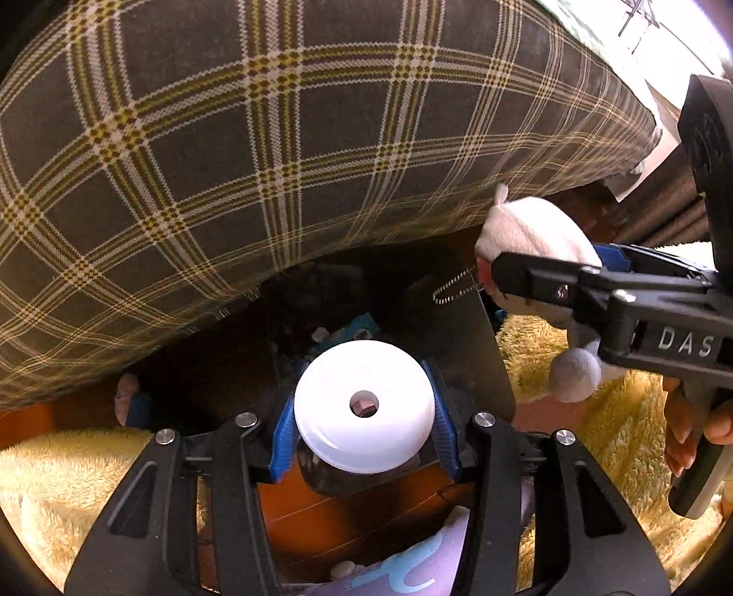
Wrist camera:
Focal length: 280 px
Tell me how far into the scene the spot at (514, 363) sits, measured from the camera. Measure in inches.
12.1 inches
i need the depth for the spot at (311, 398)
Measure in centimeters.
9.0 centimeters
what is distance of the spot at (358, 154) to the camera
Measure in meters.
0.084 meters
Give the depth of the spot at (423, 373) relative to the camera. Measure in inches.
3.7 inches
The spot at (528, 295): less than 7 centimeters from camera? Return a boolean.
False
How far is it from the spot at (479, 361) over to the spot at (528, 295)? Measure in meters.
0.154 meters
